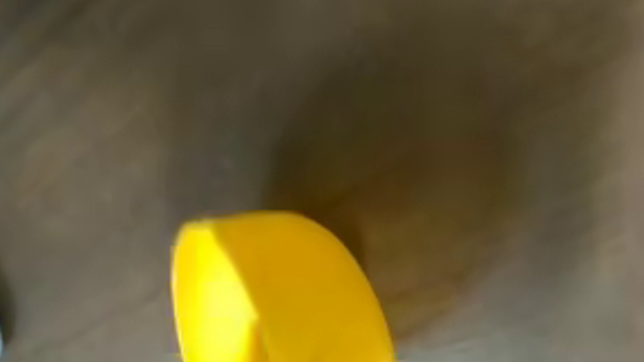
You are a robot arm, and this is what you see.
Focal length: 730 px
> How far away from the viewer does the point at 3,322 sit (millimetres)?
260
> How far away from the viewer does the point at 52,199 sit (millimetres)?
224
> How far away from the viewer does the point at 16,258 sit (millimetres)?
244
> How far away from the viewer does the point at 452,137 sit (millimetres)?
150
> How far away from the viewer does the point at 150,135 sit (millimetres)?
194
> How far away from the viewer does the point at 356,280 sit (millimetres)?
161
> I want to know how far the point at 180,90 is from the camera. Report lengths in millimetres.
184
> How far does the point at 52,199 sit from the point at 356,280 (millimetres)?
111
